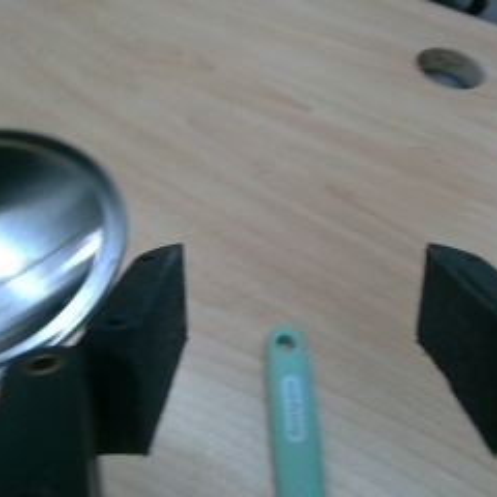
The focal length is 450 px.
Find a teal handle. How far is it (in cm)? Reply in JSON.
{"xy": [295, 448], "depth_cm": 16.0}
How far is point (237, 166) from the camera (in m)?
0.246
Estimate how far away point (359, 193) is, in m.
0.243
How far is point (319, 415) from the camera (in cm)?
17.5
